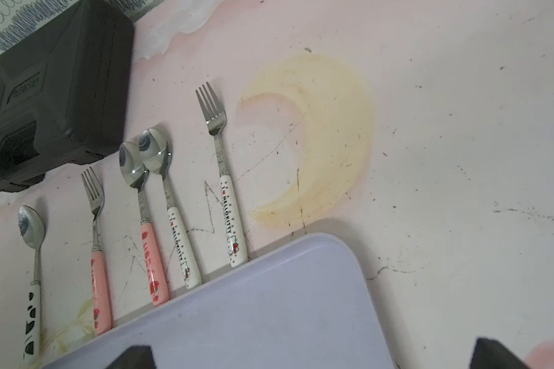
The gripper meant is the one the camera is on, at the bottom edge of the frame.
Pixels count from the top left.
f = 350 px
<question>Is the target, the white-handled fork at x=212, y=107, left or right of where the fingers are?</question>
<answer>From what I can see, left.</answer>
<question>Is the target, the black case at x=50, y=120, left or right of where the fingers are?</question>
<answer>From what I can see, left.</answer>
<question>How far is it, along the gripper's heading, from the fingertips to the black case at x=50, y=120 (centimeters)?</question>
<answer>30.0 centimeters or so.</answer>
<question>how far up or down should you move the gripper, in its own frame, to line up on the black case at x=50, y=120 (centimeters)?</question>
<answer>Shift 4.3 centimeters down.</answer>
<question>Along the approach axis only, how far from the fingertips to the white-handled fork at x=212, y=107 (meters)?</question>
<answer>Something like 0.290 meters.</answer>
